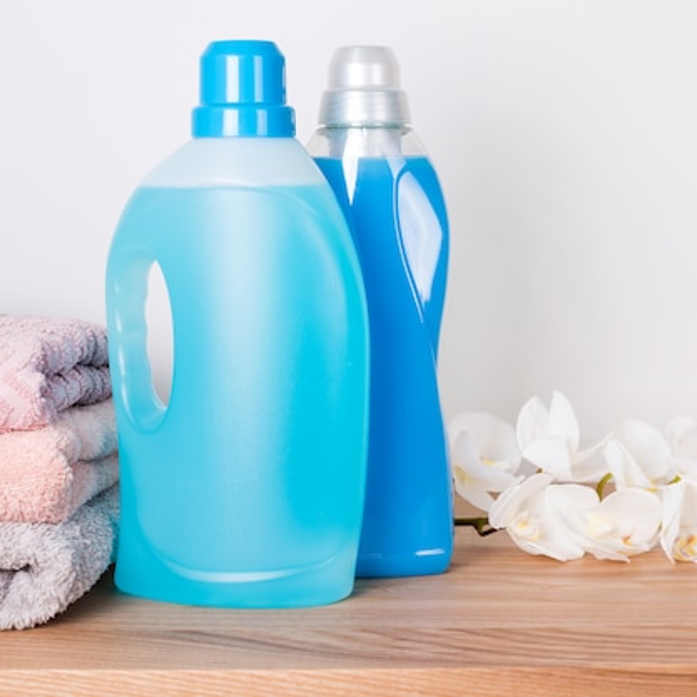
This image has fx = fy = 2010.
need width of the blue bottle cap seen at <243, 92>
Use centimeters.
4.8 centimeters.
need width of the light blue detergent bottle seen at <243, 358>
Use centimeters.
13.0 centimeters.
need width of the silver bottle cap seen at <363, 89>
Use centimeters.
4.3 centimeters.
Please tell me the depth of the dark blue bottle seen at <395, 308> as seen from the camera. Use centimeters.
108.5 centimeters.
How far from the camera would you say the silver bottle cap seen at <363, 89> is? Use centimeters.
107.6 centimeters.
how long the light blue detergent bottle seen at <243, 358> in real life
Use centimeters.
28.4 centimeters.
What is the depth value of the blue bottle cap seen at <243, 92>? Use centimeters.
102.5 centimeters.
